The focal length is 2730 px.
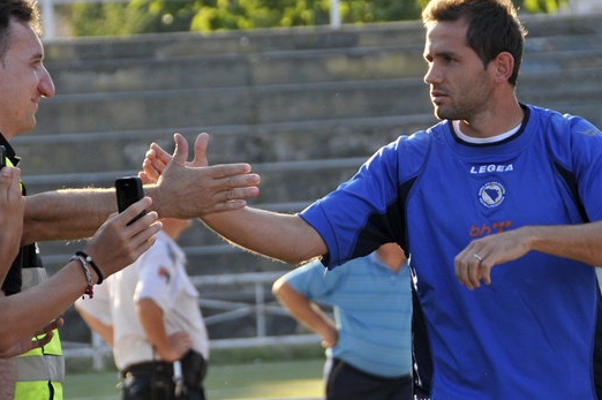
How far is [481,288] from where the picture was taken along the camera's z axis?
8525 millimetres

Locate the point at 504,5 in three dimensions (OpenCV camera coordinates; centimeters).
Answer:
(69, -66, 924)

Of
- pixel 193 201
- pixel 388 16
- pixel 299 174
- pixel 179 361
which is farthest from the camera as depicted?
pixel 388 16

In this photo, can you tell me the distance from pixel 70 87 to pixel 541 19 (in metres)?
6.59

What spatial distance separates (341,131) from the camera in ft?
112

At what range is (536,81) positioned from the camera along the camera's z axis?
35.4 m

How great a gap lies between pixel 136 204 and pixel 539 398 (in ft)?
5.13

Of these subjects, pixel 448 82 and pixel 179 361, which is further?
pixel 179 361

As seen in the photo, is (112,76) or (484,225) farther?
(112,76)

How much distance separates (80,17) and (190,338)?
58.6m

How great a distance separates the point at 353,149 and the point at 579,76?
3.56 m

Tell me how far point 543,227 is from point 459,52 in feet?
3.53

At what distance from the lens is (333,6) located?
122ft

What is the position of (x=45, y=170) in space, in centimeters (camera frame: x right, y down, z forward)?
(-313, -37, 3337)

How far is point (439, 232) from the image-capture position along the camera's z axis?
8.69m

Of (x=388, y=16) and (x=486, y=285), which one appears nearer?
(x=486, y=285)

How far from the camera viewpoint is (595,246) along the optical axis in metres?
8.15

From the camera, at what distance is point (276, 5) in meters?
48.8

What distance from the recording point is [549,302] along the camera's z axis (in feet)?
27.7

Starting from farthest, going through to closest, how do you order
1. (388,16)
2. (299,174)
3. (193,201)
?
(388,16)
(299,174)
(193,201)

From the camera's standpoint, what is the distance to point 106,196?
8.51m

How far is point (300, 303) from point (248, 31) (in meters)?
21.5

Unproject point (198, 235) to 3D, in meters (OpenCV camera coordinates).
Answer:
(-1.22, 0.43, 32.69)
